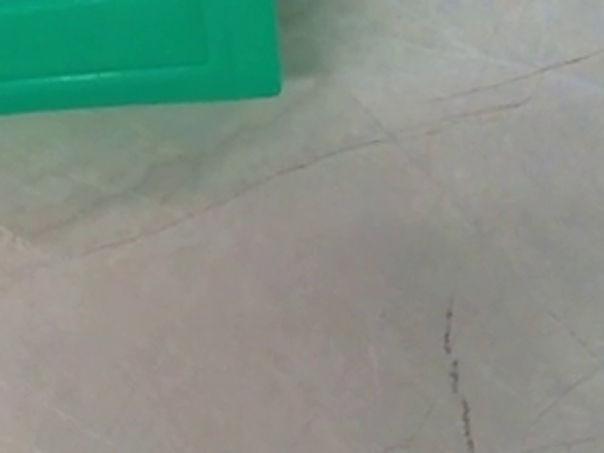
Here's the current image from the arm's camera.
Question: Please compute the straight-line distance between the spot at pixel (60, 388) and the spot at pixel (90, 60).
[A] 8.0 cm
[B] 80.5 cm
[C] 17.3 cm
[D] 37.3 cm
Answer: A

Question: Estimate the camera's range to the spot at pixel (573, 326).
[A] 13.1 cm
[B] 18.9 cm
[C] 9.1 cm
[D] 6.4 cm
Answer: B

Question: What's the distance from my viewpoint to the spot at pixel (596, 394)?
[A] 18.3 cm
[B] 4.0 cm
[C] 38.9 cm
[D] 8.6 cm
Answer: A

Question: From where this photo was taken, how far away is the spot at pixel (490, 213)?
[A] 20.1 cm
[B] 28.6 cm
Answer: A

Question: Say whether the spot at pixel (585, 320) is located less than 10 cm from the camera that shot this.
[A] Yes
[B] No
Answer: B

Question: Quick check: how far is the spot at pixel (585, 320) from the spot at pixel (573, 326)?
Answer: 0.3 cm

Question: What's the camera's distance to the spot at pixel (60, 388)?
[A] 64.7 cm
[B] 20.0 cm
[C] 11.1 cm
[D] 36.0 cm
Answer: B

